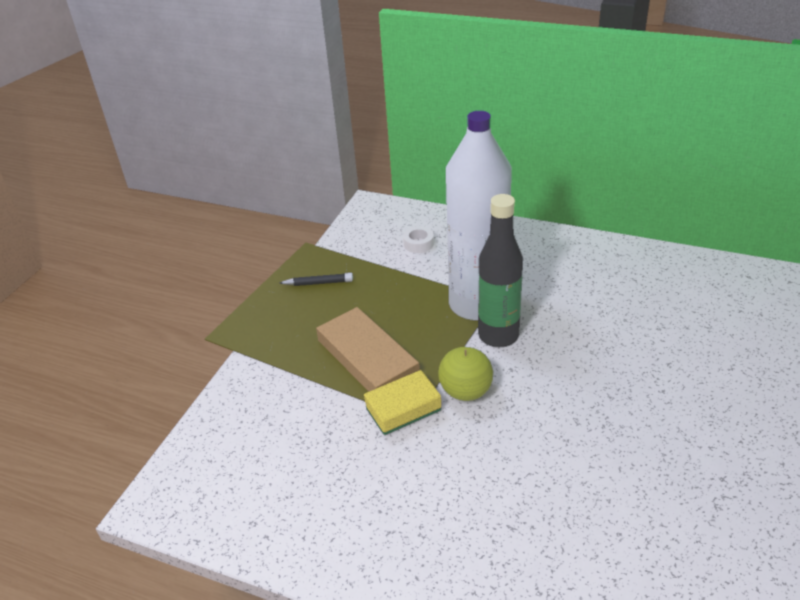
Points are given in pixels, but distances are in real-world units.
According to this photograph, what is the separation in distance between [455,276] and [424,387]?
189 millimetres

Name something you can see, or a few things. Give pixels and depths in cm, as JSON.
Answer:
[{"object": "bottle", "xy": [500, 278], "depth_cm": 105.2}]

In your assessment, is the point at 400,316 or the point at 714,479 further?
the point at 400,316

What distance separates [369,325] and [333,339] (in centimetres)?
5.7

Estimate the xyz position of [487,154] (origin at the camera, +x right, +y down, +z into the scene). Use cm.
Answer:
(11.3, -18.8, 102.0)

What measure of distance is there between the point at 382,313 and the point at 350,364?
0.443ft

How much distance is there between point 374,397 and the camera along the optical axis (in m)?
1.031

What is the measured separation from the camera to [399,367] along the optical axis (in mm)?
1074

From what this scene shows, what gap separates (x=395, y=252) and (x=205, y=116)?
1299 millimetres

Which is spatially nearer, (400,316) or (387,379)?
(387,379)

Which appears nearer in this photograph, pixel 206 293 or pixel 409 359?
pixel 409 359

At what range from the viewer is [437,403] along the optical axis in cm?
103.2

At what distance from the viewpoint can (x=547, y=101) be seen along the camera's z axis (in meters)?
1.421

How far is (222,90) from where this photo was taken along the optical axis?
2.297 m

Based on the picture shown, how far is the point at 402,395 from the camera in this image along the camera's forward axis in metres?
1.031

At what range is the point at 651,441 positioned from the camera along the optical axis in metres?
0.990

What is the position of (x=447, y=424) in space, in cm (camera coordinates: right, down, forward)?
(6.2, 16.2, 103.1)

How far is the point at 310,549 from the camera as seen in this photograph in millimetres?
902
